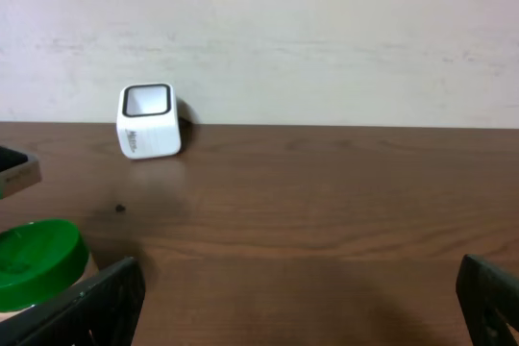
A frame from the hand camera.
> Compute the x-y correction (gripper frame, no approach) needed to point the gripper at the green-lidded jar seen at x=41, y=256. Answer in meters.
Left 0.171 m, then down 0.066 m.
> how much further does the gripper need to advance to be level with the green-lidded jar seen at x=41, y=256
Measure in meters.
0.092 m.
